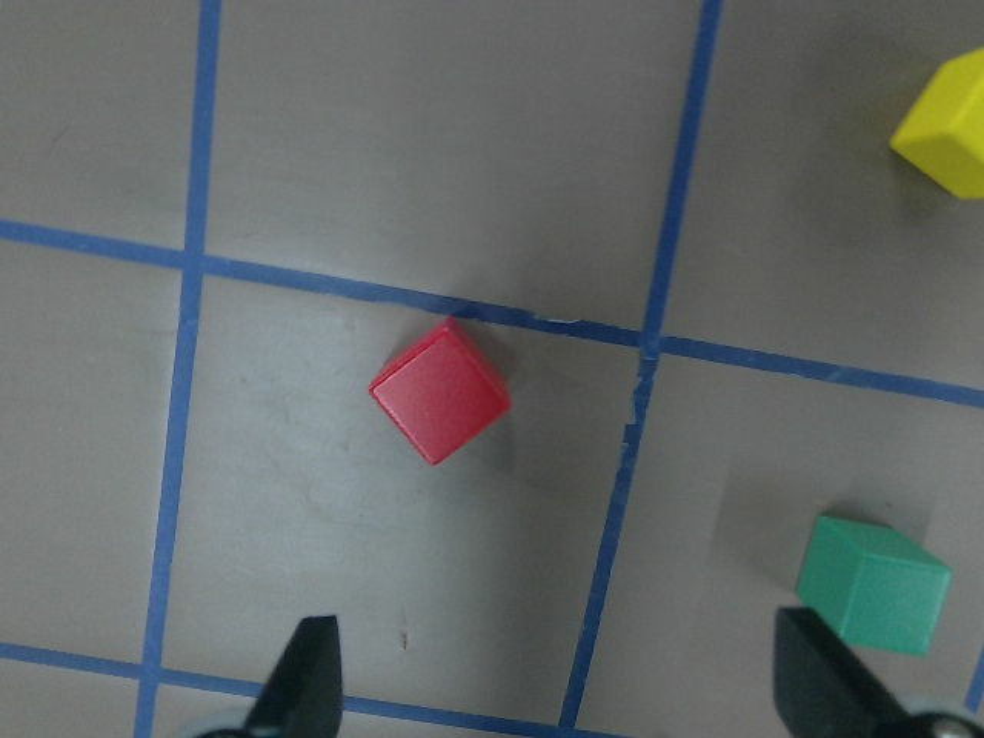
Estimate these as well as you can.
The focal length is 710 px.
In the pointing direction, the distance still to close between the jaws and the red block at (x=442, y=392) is 7 inches.
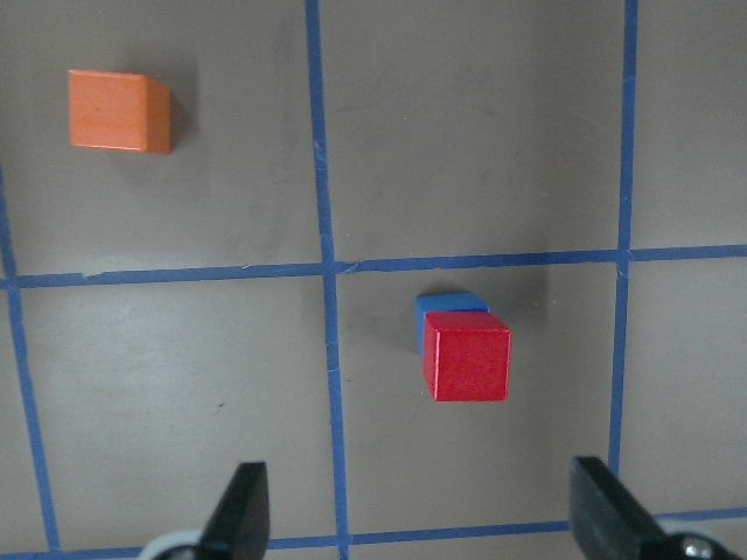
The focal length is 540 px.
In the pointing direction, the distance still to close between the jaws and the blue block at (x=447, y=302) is 10 inches.
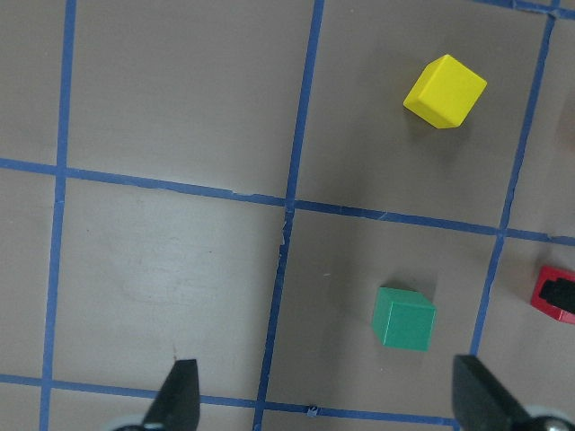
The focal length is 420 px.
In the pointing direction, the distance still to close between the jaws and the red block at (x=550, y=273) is 12 inches.
